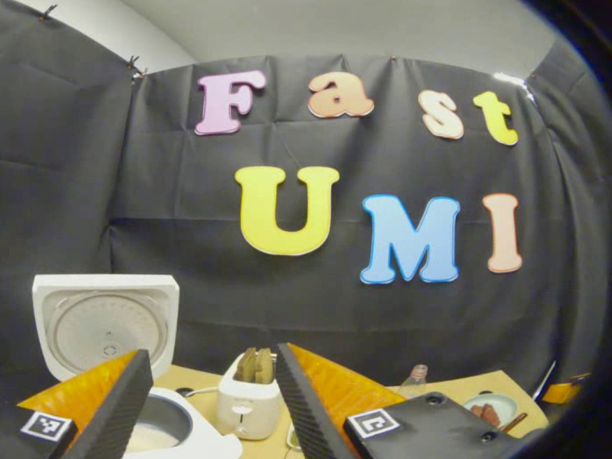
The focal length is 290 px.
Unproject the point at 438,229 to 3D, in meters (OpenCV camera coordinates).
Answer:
(0.485, -0.001, 0.944)

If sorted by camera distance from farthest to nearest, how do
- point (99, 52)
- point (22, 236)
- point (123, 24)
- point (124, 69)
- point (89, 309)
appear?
1. point (123, 24)
2. point (124, 69)
3. point (99, 52)
4. point (22, 236)
5. point (89, 309)

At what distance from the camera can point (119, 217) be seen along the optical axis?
93.1 cm

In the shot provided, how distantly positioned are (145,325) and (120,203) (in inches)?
29.55

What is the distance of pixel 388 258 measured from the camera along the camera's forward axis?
36.87 inches

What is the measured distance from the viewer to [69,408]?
0.055 metres

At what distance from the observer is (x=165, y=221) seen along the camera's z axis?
3.084 ft

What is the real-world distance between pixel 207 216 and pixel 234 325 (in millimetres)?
450

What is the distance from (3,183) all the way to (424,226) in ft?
4.602

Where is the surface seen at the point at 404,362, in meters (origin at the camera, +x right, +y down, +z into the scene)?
(0.408, 0.532, 0.904)

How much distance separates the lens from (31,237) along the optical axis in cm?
58.4

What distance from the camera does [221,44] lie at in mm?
1970

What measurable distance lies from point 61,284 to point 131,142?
0.940 meters

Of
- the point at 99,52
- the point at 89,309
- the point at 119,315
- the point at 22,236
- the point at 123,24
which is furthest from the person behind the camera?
the point at 123,24

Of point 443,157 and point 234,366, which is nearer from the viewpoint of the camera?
point 234,366

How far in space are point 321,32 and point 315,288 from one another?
7.364 feet

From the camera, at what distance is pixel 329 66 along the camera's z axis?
1025 millimetres

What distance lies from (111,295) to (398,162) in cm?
96.9

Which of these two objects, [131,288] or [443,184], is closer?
[131,288]

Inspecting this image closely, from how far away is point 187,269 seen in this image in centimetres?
92.4

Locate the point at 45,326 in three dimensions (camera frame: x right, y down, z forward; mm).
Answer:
(-397, 187, 283)

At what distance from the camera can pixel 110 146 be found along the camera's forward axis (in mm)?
920

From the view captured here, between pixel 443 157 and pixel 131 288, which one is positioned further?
pixel 443 157
